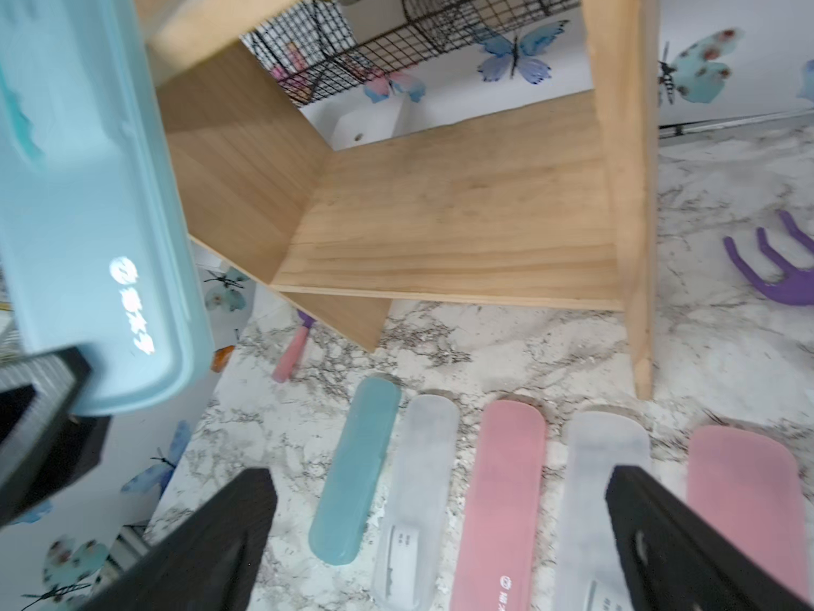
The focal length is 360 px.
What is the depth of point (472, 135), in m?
0.38
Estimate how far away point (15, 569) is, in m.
0.56
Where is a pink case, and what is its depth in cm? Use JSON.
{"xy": [497, 545], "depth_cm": 38.0}
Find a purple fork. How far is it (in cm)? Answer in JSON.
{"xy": [809, 286], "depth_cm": 35.6}
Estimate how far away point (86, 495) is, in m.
0.62
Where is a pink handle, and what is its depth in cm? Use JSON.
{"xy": [289, 359], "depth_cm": 64.6}
